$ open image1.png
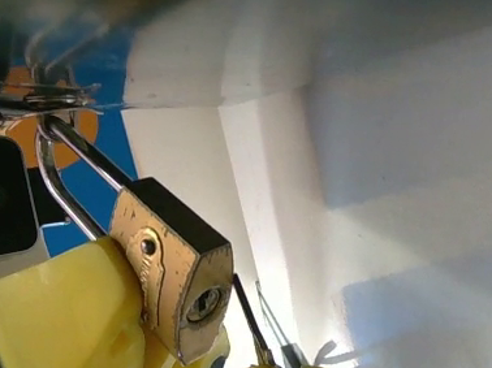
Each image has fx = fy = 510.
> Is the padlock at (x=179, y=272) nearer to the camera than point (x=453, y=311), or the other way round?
The padlock at (x=179, y=272).
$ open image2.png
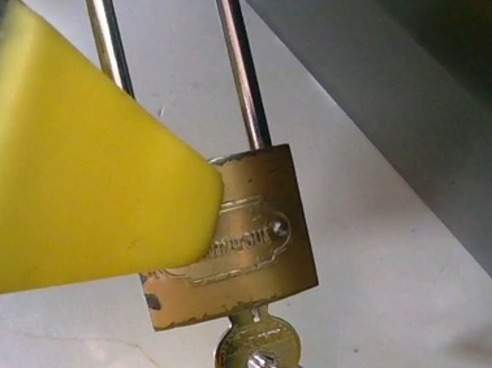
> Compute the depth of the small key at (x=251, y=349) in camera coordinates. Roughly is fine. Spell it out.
Nine centimetres.
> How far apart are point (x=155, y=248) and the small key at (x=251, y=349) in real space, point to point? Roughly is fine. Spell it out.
Three centimetres.
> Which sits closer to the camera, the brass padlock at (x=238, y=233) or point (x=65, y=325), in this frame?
The brass padlock at (x=238, y=233).
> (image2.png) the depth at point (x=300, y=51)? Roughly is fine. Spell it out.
Thirteen centimetres.
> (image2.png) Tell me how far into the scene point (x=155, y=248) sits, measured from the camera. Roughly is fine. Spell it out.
Seven centimetres.
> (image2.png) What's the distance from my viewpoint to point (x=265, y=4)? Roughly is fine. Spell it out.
Thirteen centimetres.
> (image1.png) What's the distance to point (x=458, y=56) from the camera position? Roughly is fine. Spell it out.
Ten centimetres.
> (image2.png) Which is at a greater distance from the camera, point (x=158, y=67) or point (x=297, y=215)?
Point (x=158, y=67).
